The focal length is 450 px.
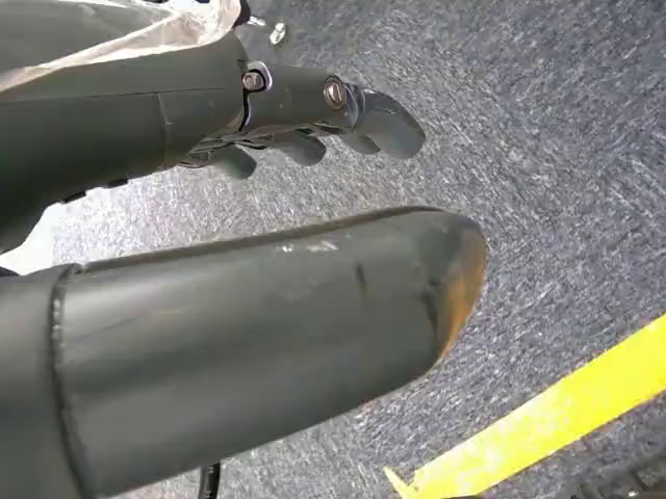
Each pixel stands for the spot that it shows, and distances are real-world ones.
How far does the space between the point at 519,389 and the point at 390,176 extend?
0.38 meters

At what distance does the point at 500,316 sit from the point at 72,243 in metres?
1.60

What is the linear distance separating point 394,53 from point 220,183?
1.686 ft

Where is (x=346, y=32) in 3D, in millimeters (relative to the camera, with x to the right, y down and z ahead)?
(25, -446, 917)

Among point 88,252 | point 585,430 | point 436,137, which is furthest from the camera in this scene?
point 88,252

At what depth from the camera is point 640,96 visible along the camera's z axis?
1.813ft

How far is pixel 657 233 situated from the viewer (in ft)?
1.69

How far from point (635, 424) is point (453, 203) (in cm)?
35.1

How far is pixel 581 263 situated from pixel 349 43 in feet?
2.03

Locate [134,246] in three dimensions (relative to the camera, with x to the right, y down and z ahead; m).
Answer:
(-0.594, -0.008, 1.300)

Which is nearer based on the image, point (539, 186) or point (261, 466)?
point (539, 186)

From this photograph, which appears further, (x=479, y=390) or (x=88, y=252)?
(x=88, y=252)

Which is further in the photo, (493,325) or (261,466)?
(261,466)

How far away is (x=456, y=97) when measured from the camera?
715 mm

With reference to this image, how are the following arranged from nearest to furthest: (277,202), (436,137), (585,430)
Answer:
(585,430) → (436,137) → (277,202)

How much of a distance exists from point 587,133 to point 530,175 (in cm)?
8.2

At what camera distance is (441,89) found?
28.94 inches

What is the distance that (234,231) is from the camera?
3.302 ft

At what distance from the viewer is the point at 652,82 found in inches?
21.54

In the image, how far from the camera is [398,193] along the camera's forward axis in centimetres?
75.0

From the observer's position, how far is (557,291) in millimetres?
566

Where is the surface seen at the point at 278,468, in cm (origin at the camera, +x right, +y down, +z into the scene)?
(-9.7, 38.7, 77.8)

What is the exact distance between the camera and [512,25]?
67.8 centimetres
